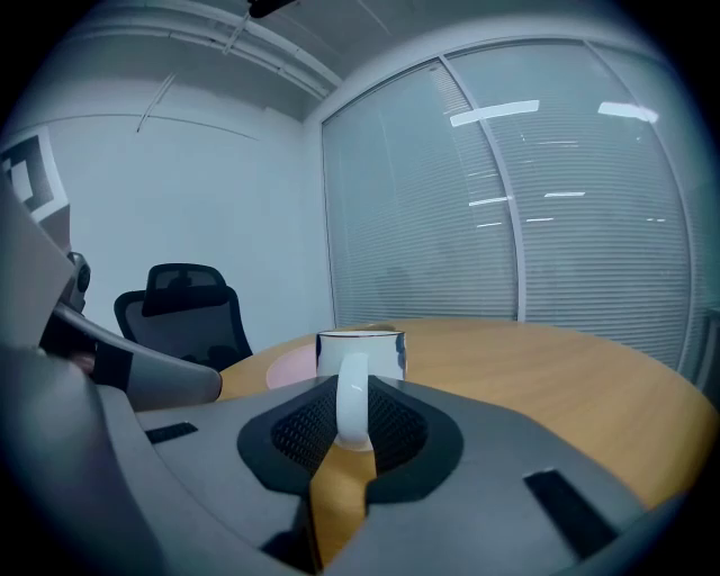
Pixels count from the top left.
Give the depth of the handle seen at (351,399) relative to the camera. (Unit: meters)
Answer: 0.094 m, roughly.
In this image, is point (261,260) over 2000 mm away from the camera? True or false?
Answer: False
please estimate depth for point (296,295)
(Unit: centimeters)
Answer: Its depth is about 112.2 cm.
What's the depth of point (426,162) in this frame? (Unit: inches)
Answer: It's roughly 27.3 in from the lens.
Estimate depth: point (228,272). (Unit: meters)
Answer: Roughly 0.814 m from the viewpoint.
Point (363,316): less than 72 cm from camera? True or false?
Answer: False
